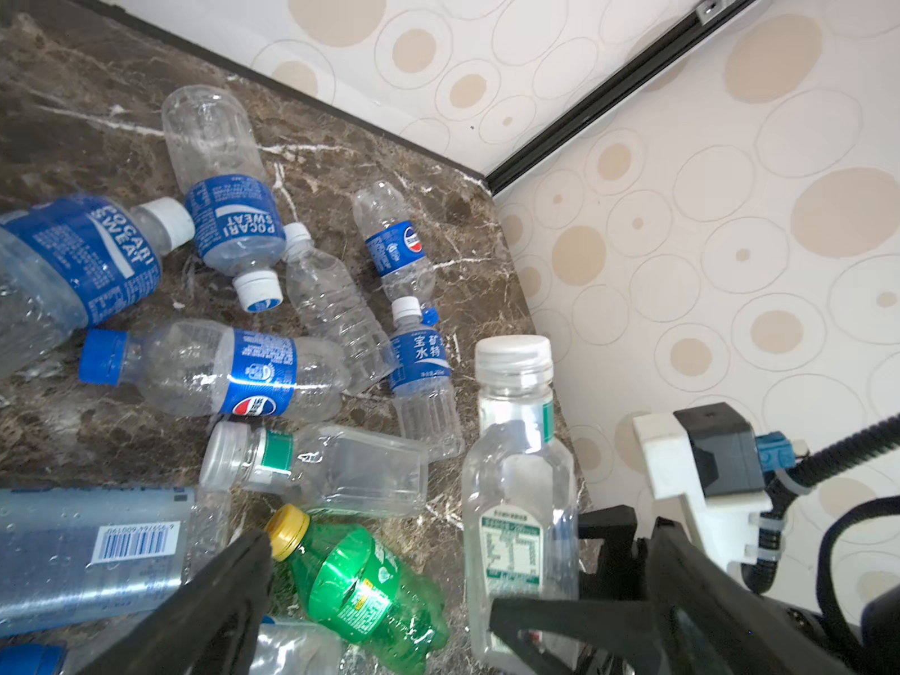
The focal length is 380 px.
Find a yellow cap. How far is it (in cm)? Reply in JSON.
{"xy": [287, 526], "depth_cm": 25.0}
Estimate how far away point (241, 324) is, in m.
0.313
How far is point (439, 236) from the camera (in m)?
0.558
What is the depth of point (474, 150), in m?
0.694
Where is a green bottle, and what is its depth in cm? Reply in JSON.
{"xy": [362, 594], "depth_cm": 25.8}
